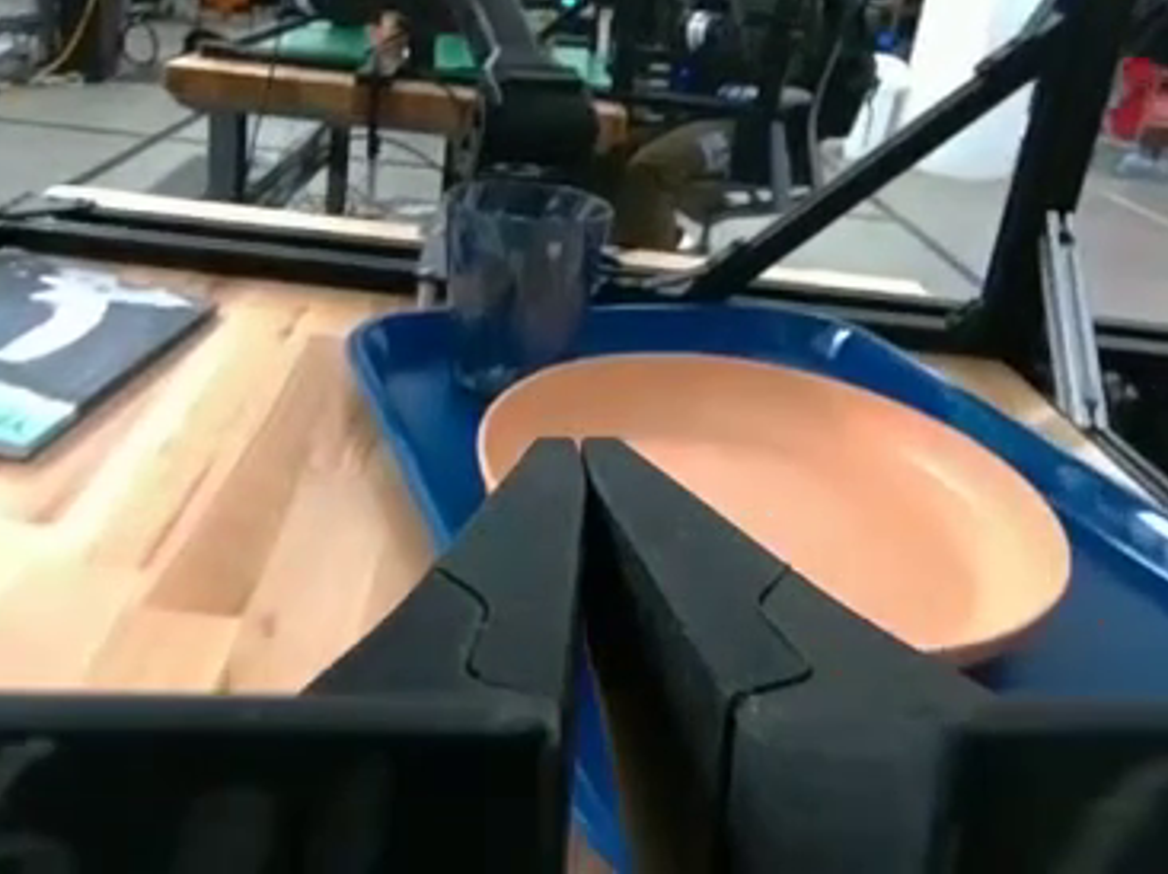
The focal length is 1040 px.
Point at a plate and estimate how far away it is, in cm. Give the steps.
Pixel: (901, 518)
Edges: (522, 379), (1065, 585)
Apparent size = sqrt((1065 - 522)^2 + (585 - 379)^2) = 581 px
True size ≈ 25.3 cm
Depth = focal length * true size / apparent size = 1040 * 25.3 / 581 = 45.3 cm
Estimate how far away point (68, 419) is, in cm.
49.9
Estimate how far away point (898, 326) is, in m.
0.726
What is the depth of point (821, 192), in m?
0.701
